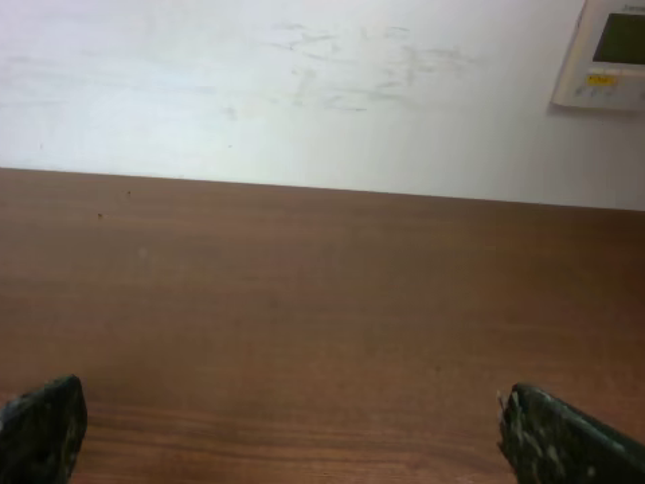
[request] Say whether the point at (374, 327) is located less than 90 centimeters from the camera that shot this.
[reply] Yes.
[request] Depth estimate for the point at (92, 460), please.
[reply] 24.6 centimeters.
[request] What depth would a depth sensor at the camera report for the point at (67, 151)?
[reply] 58.6 centimeters.
[request] please estimate depth for the point at (350, 49)
[reply] 53.8 centimeters.
[request] So how far away from us is the point at (642, 163) in this picture?
[reply] 62.7 centimeters.
[request] Looking at this photo, would you say the point at (483, 176) is nearer to the camera than the point at (538, 245)?
[reply] No.
[request] Calculate the distance from the point at (538, 245) to the point at (67, 151).
[reply] 62.9 centimeters.
